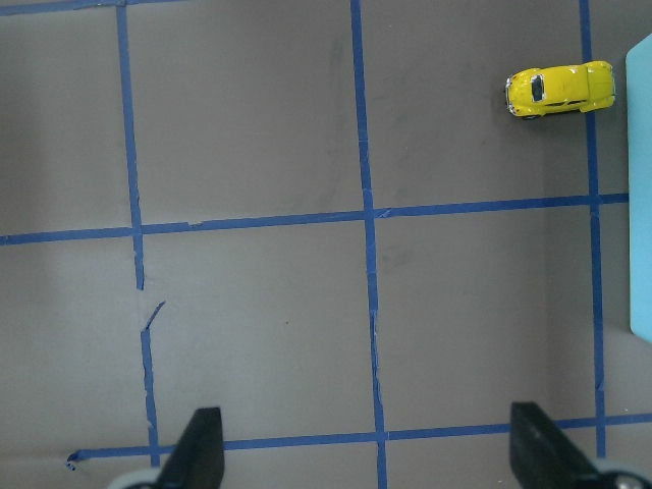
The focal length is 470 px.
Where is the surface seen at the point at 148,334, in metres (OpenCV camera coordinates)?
(-0.198, 0.101, 0.506)

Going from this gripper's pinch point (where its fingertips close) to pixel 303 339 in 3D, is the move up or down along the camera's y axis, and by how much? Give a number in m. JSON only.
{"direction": "down", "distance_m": 0.046}

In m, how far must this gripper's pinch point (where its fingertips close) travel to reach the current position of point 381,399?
0.37

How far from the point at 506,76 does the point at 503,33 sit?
0.04 meters

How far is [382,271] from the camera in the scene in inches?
19.77

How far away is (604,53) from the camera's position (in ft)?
1.60

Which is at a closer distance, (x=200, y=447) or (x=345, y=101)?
(x=200, y=447)

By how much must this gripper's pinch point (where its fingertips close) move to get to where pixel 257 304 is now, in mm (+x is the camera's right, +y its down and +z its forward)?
(-91, 7, 345)

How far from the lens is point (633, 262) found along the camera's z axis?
49.1 centimetres

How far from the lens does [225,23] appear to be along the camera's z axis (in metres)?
0.49

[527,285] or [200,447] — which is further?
[527,285]

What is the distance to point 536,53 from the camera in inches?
19.24

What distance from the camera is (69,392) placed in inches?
20.08

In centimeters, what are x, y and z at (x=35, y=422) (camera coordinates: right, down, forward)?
(-32.5, 19.8, 51.2)

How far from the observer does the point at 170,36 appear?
19.22 inches

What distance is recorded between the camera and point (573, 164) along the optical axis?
1.624 ft

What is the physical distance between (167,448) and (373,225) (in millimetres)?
331

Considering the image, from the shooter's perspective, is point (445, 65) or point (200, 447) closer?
point (200, 447)

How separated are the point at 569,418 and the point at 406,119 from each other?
1.206 feet

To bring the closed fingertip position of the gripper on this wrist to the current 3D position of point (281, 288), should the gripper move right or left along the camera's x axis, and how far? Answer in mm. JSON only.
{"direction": "left", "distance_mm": 65}

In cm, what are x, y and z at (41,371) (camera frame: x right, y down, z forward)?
(-31.6, 14.1, 50.9)

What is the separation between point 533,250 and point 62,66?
53.1 centimetres

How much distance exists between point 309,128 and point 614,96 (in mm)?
321

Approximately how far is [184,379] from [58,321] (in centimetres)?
14.9

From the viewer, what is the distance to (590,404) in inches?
20.06
